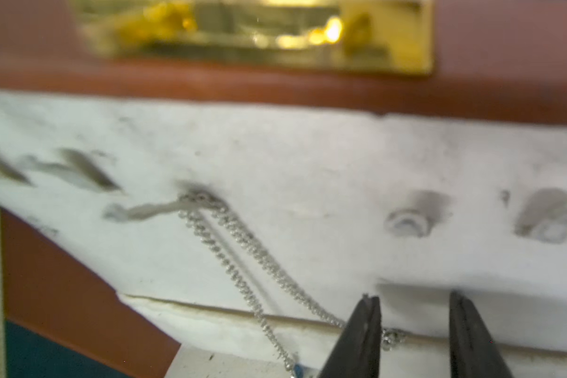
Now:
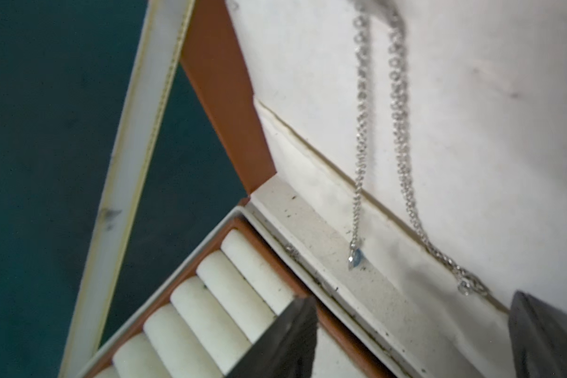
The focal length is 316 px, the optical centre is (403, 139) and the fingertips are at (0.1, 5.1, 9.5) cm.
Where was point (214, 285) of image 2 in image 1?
out of view
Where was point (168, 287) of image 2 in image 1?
out of view
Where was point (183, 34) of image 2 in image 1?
out of view
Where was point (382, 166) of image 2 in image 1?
[273, 292]
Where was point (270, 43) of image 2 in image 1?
[111, 246]
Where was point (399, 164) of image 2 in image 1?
[283, 286]
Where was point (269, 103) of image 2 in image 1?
[138, 291]
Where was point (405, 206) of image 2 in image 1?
[310, 311]
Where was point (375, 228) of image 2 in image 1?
[299, 340]
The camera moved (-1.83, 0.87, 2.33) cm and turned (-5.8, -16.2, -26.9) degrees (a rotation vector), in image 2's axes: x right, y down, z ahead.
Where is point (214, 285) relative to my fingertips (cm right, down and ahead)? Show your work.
Match in image 1: out of view, so can't triangulate
Estimated depth ≈ 14.8 cm
Right of the camera ≈ -8.9 cm
Down from the camera ≈ 6.4 cm
From the fingertips = (right, down, depth) − fingertips = (-8.9, 6.4, 14.8) − (0.1, 5.1, 9.5) = (-9.0, 1.3, 5.3) cm
Would closing now pinch that exact spot? no
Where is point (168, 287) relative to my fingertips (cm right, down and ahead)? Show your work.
Match in image 1: out of view, so can't triangulate
Estimated depth ≈ 14.8 cm
Right of the camera ≈ -11.1 cm
Down from the camera ≈ 6.5 cm
From the fingertips = (right, down, depth) − fingertips = (-11.1, 6.5, 14.8) − (0.1, 5.1, 9.5) = (-11.2, 1.4, 5.3) cm
Would closing now pinch that exact spot? no
